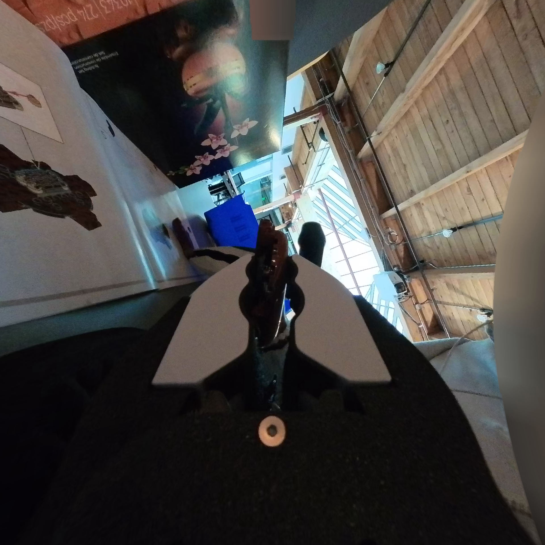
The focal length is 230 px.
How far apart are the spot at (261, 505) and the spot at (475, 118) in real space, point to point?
3.66 m.
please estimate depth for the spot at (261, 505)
0.04 m.
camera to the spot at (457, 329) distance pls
3.69 m.
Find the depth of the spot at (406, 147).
3.49 m.
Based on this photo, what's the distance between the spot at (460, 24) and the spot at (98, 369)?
3.51 m.
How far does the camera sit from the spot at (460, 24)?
2.08 m.
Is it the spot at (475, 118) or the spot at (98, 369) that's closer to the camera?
The spot at (98, 369).
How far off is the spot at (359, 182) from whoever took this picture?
4.29 m.
